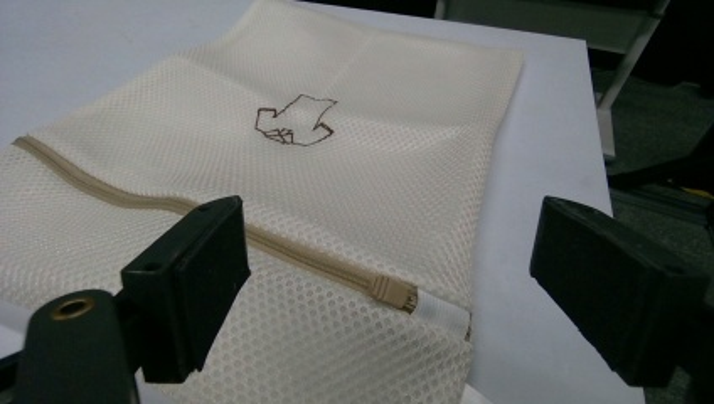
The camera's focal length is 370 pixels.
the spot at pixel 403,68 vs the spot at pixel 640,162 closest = The spot at pixel 403,68
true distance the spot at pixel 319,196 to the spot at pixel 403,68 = 175 millimeters
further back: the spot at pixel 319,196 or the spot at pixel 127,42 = The spot at pixel 127,42
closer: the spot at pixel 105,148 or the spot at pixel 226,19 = The spot at pixel 105,148
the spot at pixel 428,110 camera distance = 286 millimeters
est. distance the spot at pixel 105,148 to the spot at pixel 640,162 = 1438 millimeters
